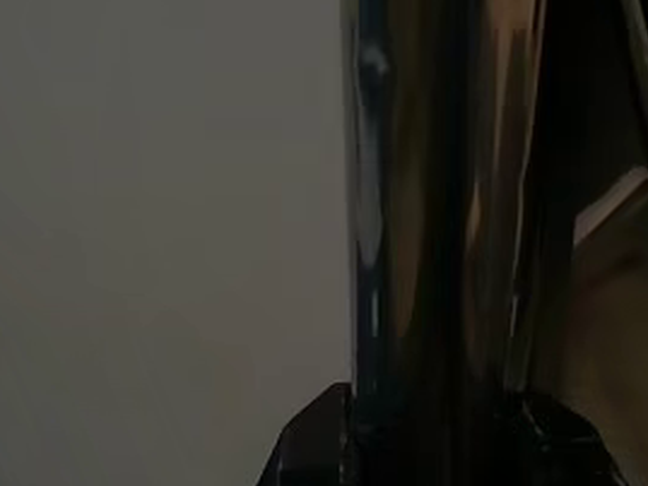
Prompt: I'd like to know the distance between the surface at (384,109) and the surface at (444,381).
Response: About 0.025 metres apart.

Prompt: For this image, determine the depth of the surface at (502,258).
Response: Looks like 0.084 metres.

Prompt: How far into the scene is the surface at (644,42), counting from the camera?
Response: It's about 0.565 metres away.

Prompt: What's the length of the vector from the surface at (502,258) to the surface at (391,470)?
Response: I'd say 0.023 metres.

